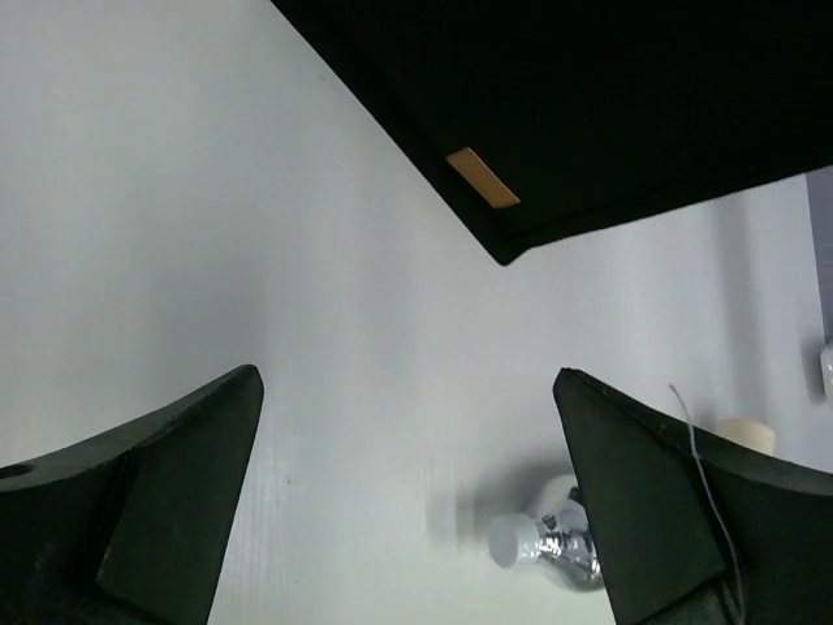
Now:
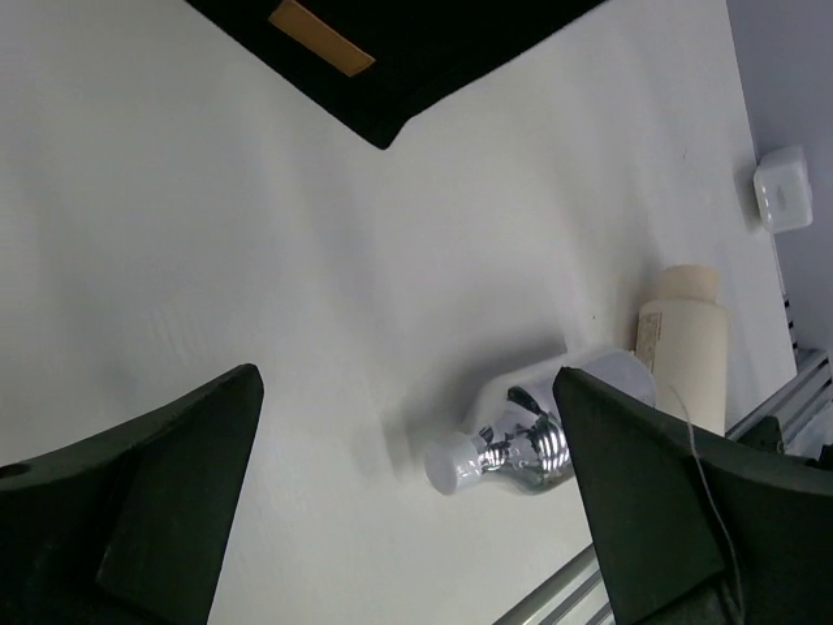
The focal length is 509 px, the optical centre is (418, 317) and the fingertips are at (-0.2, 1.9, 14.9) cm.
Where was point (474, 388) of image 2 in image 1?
[539, 482]
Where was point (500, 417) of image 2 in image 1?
[561, 512]
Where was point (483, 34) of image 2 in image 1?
[610, 201]
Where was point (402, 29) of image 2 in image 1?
[548, 185]
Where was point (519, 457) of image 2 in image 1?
[575, 552]
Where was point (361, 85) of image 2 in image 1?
[501, 215]
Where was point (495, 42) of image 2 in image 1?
[617, 208]
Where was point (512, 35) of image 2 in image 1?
[631, 206]
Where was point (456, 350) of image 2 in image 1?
[529, 445]
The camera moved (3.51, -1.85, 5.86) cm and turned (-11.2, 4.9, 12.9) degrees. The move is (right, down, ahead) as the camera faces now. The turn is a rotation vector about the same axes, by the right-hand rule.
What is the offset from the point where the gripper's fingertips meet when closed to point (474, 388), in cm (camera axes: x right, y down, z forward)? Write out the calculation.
Match in image 1: (539, 482)
Lens distortion: small
With the camera's turn undone = (539, 482) rotated by (11.2, -4.9, -12.9) degrees = (511, 352)
Disparity in x = 511 - 474 = 37 px
Pixels from centre = 511 - 418 = 93 px
Depth = (focal length * move right - pixels from centre * move ahead) / disparity = (509 * 3.51 - 93 * 5.86) / 37 = (1786.59 - 544.98) / 37 = 1241.61 / 37 = 33.6 cm
Right of the camera = (x - centre x) * depth / focal length = (474 - 418) * 33.6 / 509 = 3.7 cm
Down from the camera = (y - centre y) * depth / focal length = (388 - 317) * 33.6 / 509 = 4.7 cm
Offset = (right, down, depth) - fingertips = (3.7, 4.7, 33.6) - (-0.2, 1.9, 14.9) = (3.9, 2.8, 18.7) cm
Is that point where the fingertips would close? no
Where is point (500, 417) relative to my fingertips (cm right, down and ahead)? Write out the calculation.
Match in image 1: (561, 512)
Lens distortion: small
With the camera's turn undone = (561, 512) rotated by (11.2, -4.9, -12.9) degrees = (536, 373)
Disparity in y = 373 - 417 = -44 px
Pixels from centre = 373 - 317 = 56 px
Depth = (focal length * move down - pixels from centre * move ahead) / disparity = (509 * (-1.85) - 56 * 5.86) / (-44) = (-941.65 - 328.16) / (-44) = -1269.81 / (-44) = 28.9 cm
Right of the camera = (x - centre x) * depth / focal length = (500 - 418) * 28.9 / 509 = 4.7 cm
Down from the camera = (y - centre y) * depth / focal length = (417 - 317) * 28.9 / 509 = 5.7 cm
Offset = (right, down, depth) - fingertips = (4.7, 5.7, 28.9) - (-0.2, 1.9, 14.9) = (4.9, 3.8, 14.0) cm
Is that point where the fingertips would close? no
